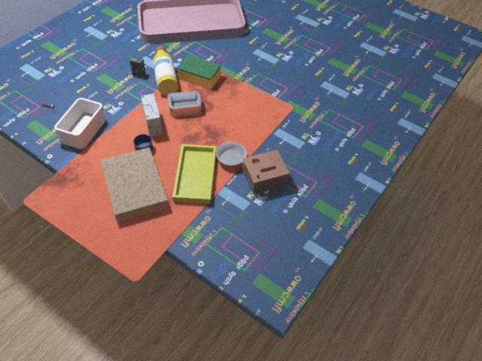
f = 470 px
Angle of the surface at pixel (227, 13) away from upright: 90°
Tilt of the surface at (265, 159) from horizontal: 0°
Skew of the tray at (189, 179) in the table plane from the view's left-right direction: 87°
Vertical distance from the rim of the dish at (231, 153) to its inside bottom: 1.7 centimetres
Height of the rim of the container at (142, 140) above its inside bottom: 2.2 centimetres
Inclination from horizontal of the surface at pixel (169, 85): 90°
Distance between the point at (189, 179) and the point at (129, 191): 13.7 centimetres
